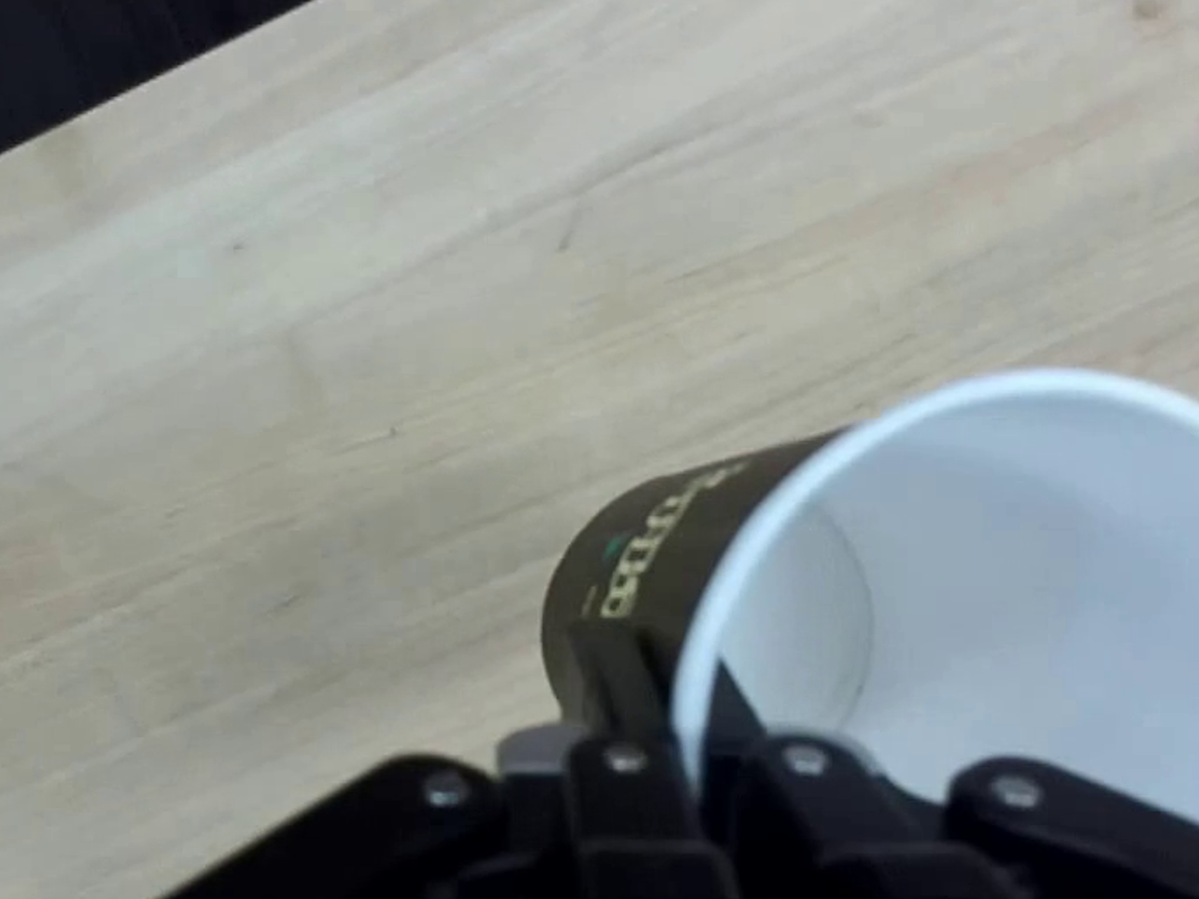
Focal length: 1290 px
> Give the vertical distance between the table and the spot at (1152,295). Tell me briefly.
Measured up from the table, the spot at (1152,295) is at 0.0 cm.
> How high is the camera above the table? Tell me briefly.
The camera is 32.7 cm above the table.
